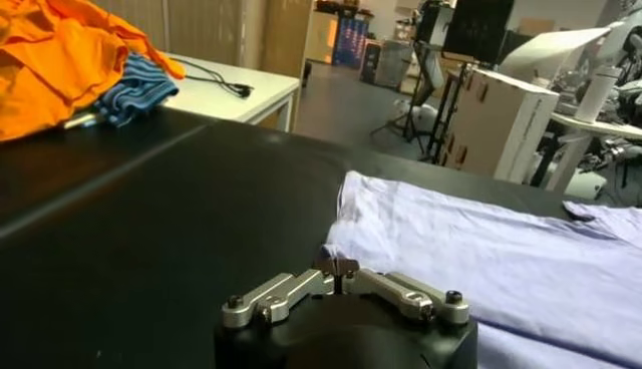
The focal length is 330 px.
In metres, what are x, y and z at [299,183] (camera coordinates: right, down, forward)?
(-0.029, -0.002, 0.433)

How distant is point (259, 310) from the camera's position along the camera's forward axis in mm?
156

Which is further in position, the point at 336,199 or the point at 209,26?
the point at 209,26

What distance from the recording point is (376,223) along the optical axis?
366 mm

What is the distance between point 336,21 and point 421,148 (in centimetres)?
425.1

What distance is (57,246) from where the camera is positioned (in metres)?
0.267

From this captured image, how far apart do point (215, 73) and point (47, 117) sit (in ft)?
1.958

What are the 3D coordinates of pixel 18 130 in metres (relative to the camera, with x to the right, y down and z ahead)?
(-0.384, -0.069, 0.414)

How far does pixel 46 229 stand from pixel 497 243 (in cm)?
44.7

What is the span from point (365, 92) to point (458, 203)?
5296 mm

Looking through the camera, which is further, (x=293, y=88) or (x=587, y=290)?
(x=293, y=88)

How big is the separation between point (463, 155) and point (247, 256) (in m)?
1.545

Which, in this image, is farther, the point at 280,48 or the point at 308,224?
the point at 280,48

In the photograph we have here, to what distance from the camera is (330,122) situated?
12.161 feet

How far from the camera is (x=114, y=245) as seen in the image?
279 mm

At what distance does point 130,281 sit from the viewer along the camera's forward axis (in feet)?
0.810

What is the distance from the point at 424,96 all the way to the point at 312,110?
1.334 m

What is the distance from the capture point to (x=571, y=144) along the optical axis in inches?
54.04

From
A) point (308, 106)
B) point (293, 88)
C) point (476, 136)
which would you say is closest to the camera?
point (293, 88)

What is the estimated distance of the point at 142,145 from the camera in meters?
0.462

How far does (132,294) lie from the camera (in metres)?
0.237

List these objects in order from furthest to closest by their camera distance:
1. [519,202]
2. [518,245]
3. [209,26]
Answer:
[209,26]
[519,202]
[518,245]

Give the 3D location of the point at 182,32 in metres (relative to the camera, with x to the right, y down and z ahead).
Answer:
(-0.801, -0.876, 1.878)
